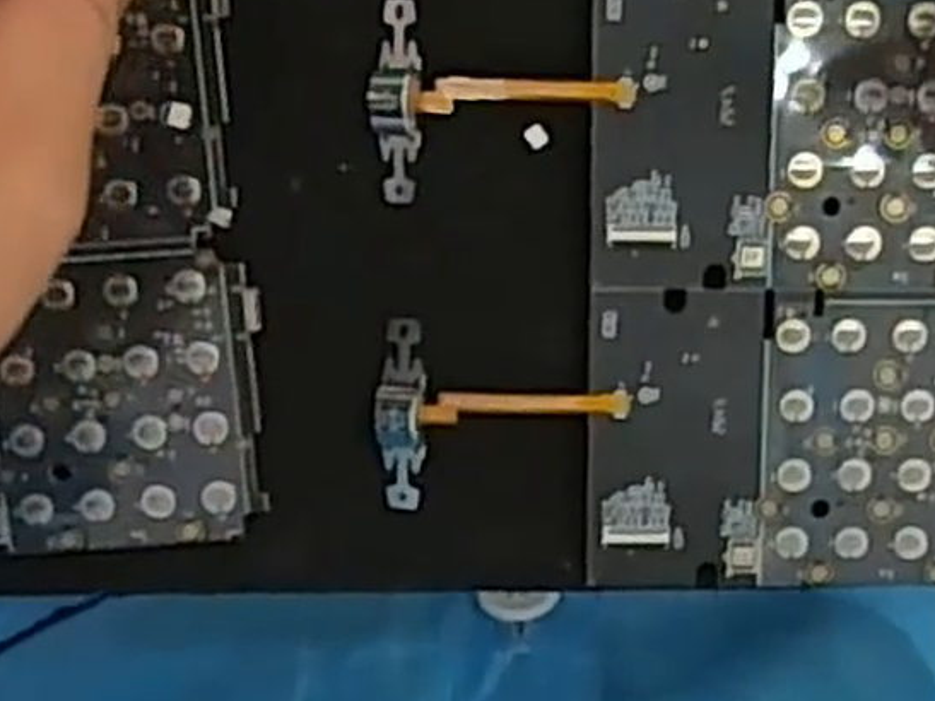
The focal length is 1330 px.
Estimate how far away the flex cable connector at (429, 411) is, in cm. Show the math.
Opposite edges: (371, 409), (632, 409)
Physical span ≈ 4.8 cm
Span in the image = 632 − 371 = 261 px
Distance = focal length × physical span / span in the image = 1330 × 4.8 / 261 = 24.5 cm
